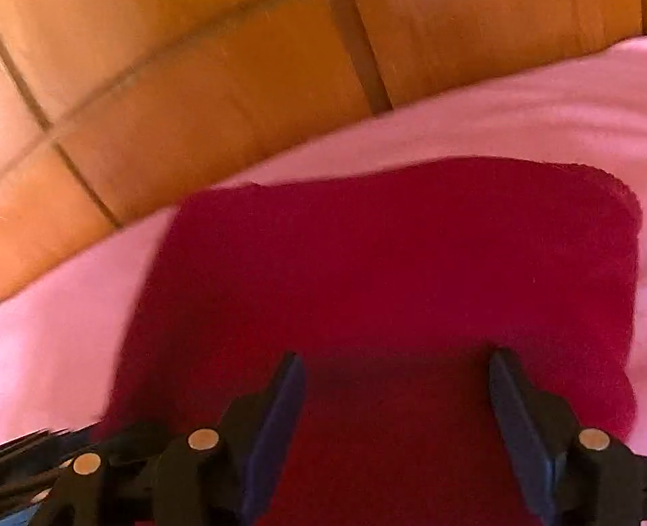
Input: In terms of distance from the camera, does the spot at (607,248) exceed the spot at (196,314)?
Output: nope
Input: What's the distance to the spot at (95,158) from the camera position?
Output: 47.0cm
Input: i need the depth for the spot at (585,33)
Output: 38.5cm
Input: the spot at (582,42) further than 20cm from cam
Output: yep
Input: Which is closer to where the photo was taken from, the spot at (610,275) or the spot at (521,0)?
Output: the spot at (610,275)
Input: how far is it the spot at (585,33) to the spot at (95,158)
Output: 64.5cm
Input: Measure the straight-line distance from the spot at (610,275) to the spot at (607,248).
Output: 1.4cm
